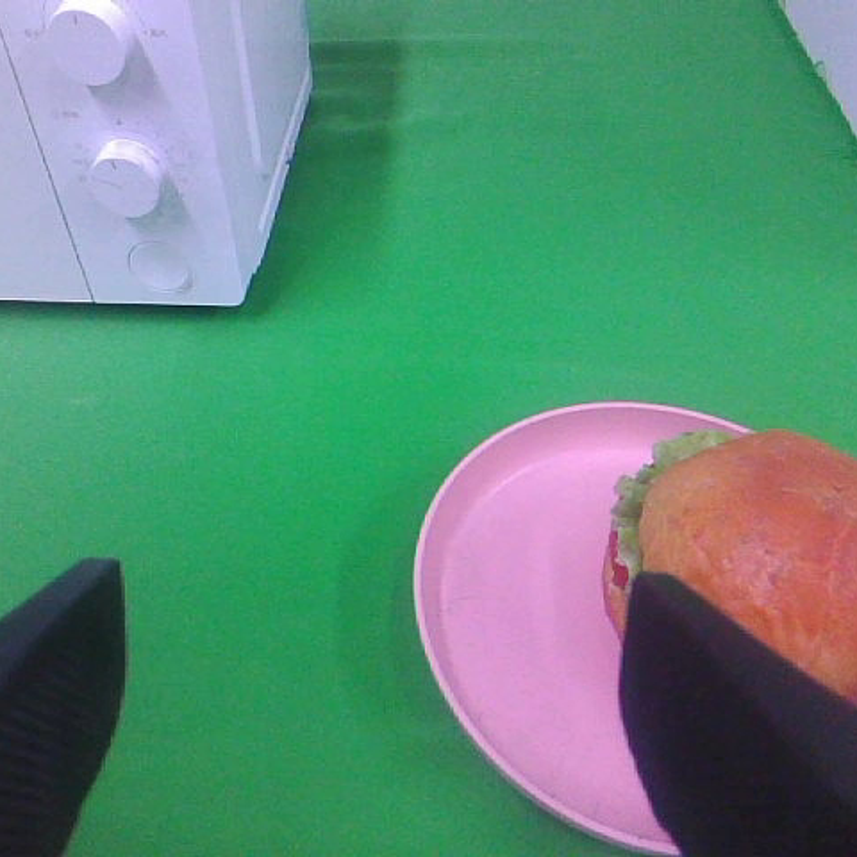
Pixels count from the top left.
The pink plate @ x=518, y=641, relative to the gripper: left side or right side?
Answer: right
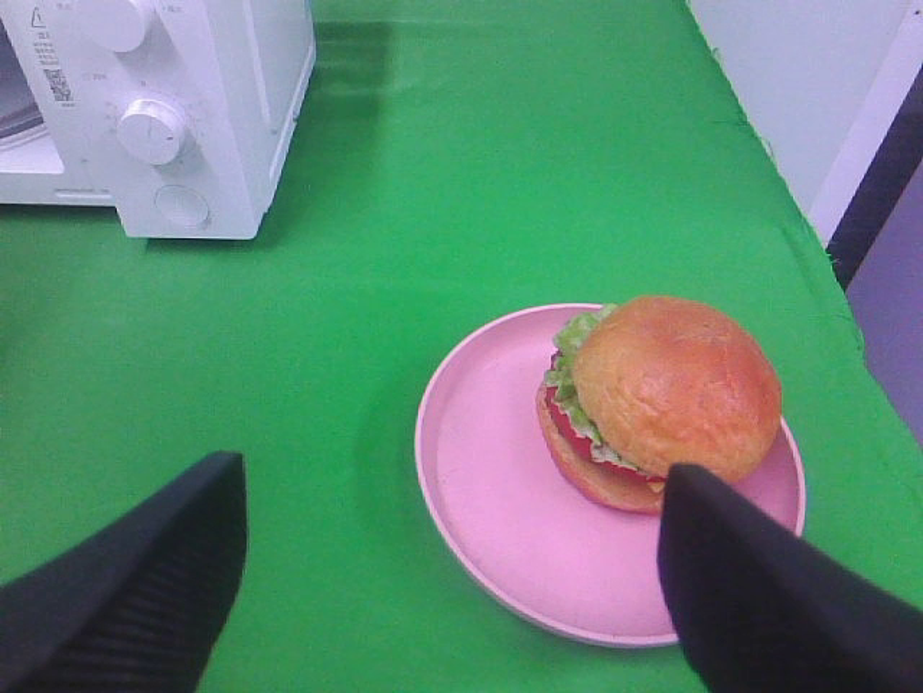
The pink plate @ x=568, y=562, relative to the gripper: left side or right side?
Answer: right
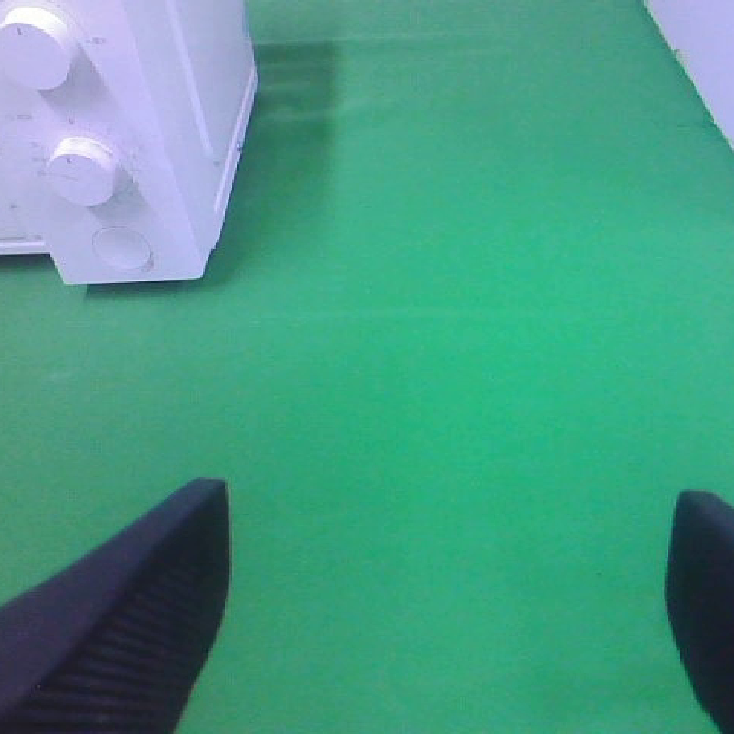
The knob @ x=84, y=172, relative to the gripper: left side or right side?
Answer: left
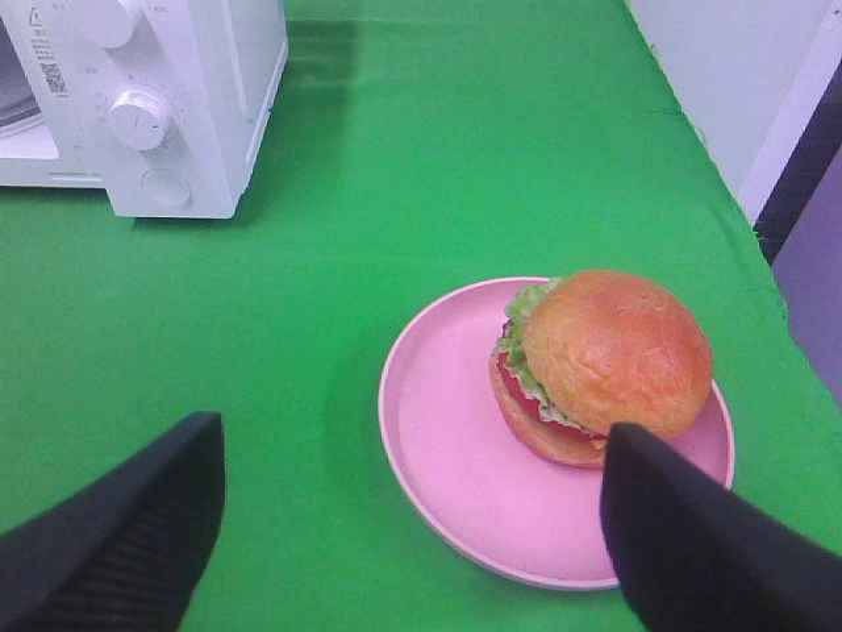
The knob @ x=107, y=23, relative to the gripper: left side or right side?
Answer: left
